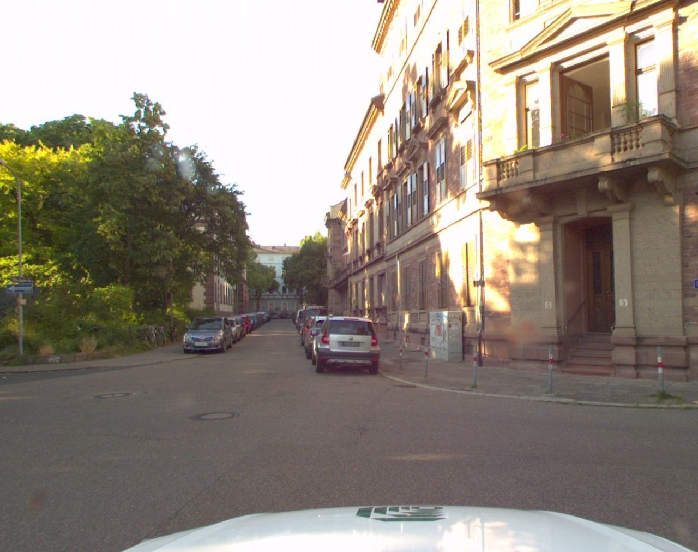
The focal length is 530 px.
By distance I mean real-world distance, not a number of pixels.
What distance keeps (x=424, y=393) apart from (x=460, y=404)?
1.75 meters

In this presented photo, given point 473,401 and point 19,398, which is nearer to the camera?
point 473,401

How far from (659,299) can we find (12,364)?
20449 millimetres

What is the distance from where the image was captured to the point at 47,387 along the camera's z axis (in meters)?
13.1

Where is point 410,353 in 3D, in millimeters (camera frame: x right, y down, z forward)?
(2558, 3061, 20831)

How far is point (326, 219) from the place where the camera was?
69.0 metres

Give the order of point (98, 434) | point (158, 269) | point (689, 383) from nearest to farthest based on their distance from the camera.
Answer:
point (98, 434)
point (689, 383)
point (158, 269)

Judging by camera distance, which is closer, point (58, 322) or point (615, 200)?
point (615, 200)

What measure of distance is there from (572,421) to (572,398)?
280 centimetres

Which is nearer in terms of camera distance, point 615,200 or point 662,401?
point 662,401

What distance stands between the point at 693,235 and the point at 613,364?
3.42 metres

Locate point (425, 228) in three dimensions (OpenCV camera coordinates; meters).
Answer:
(3.27, -1.91, 21.65)

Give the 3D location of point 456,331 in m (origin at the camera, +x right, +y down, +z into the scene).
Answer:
(3.56, 1.78, 16.80)

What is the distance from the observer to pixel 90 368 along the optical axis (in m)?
18.6

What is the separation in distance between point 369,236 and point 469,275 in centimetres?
1915

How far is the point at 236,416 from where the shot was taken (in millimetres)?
8223

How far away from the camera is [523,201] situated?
13.1m

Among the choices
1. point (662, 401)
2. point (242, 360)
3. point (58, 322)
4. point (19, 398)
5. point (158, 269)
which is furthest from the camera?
point (158, 269)

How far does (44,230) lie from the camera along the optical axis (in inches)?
1720

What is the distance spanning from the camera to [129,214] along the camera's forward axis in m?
30.2

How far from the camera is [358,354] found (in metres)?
14.6

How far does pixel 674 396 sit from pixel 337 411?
6218 millimetres

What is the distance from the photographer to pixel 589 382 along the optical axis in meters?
11.3
